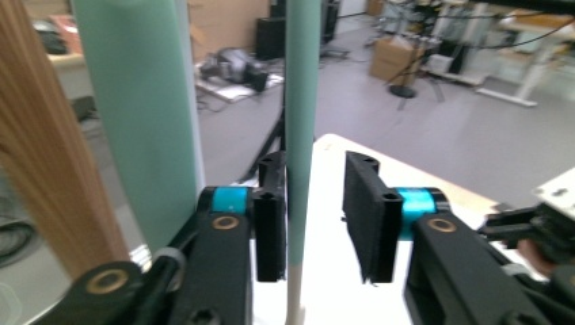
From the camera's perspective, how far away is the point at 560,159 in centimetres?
204.7

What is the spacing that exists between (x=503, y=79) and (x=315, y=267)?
12.972 ft

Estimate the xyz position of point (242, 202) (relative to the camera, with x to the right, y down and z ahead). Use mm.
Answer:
(-13, 11, 82)

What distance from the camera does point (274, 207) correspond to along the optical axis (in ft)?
0.255

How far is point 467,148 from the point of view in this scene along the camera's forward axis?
6.783 ft

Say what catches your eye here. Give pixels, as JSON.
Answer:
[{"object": "green handle", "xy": [303, 102]}, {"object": "hanging green-handled utensil", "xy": [303, 122]}]

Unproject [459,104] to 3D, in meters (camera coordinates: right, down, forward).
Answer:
(1.571, -0.526, 2.682)

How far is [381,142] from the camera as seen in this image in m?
2.032

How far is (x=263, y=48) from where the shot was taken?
3.123 metres

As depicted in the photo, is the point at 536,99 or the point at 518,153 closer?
the point at 518,153

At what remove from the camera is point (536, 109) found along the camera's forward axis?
2.777 meters

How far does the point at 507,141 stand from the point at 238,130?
6.592ft

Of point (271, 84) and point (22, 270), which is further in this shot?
point (271, 84)

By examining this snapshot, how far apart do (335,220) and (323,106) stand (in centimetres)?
196.2

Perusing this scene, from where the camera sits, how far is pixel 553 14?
0.849m

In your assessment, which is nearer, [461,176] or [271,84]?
[461,176]

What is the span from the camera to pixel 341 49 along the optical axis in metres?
3.569

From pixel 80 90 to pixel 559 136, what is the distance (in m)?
3.395
